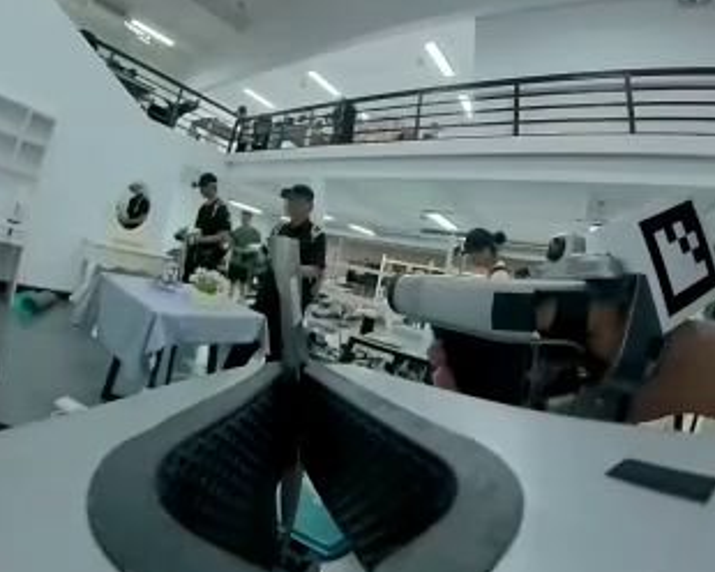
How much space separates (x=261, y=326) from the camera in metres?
2.200

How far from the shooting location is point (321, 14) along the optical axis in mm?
5797

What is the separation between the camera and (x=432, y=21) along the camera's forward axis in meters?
5.047

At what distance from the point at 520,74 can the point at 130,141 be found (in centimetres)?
572.4

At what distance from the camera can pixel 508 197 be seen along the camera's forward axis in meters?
5.053

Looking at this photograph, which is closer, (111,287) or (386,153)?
(111,287)

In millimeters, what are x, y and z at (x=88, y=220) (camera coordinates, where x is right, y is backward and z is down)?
(-3362, -3575, -687)

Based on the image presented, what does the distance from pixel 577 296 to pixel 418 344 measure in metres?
2.297

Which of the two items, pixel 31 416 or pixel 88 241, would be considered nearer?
pixel 31 416

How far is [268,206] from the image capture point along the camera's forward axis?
315.95 inches

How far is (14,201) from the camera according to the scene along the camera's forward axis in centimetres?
265.9

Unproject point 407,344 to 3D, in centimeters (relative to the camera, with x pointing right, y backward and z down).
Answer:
(32.3, -236.3, 38.6)

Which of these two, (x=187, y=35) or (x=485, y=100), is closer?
(x=485, y=100)

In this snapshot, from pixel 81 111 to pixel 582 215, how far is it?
7.356m

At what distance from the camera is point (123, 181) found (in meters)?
3.864

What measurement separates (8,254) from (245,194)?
5.518m

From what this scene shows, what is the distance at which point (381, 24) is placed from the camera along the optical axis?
5.383m
